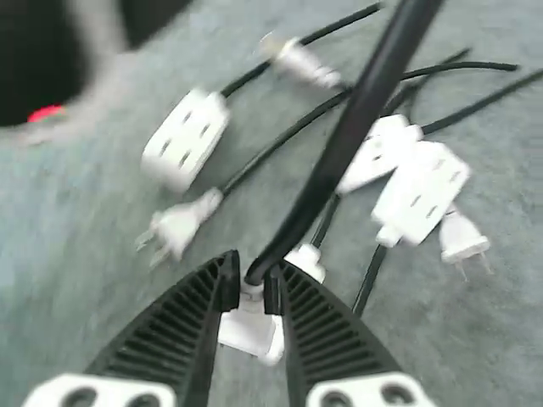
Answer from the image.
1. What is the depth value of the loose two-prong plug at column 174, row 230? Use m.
Approximately 0.225 meters
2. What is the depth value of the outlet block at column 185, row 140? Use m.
Approximately 0.225 meters
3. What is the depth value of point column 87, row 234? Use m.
Approximately 0.232 meters
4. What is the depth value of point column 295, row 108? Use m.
Approximately 0.261 meters
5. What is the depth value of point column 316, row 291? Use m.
Approximately 0.112 meters
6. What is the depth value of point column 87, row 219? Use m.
Approximately 0.236 meters
